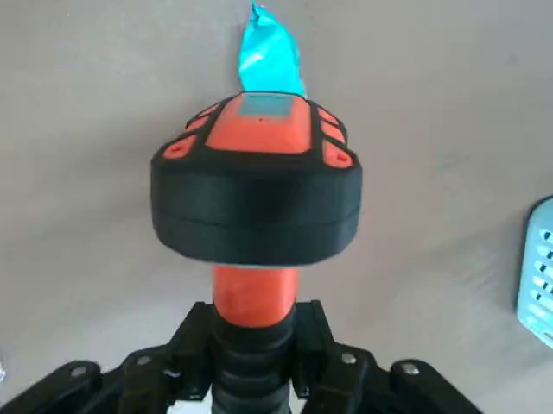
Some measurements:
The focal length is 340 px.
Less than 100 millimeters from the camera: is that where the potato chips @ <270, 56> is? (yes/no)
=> no
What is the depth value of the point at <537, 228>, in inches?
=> about 13.6 inches
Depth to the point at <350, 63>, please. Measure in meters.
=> about 0.254 meters
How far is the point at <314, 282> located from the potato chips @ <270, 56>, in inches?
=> about 8.0 inches
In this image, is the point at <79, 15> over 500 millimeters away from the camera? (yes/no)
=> no
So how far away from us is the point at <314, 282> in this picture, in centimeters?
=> about 31.4 centimeters
